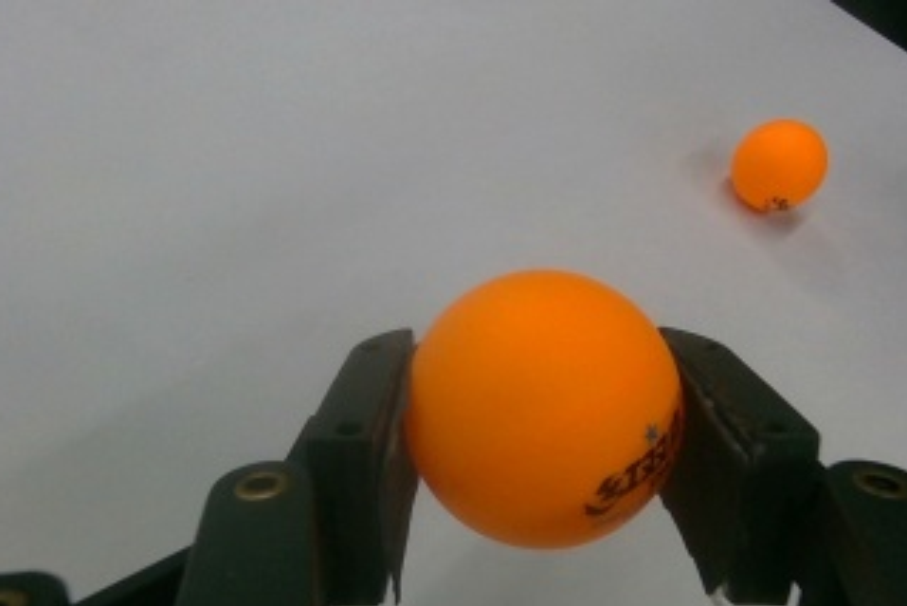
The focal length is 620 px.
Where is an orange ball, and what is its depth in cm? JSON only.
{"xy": [777, 166], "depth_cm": 26.3}
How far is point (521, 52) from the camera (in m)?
0.315
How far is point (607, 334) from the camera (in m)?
0.070
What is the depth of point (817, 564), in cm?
6.0
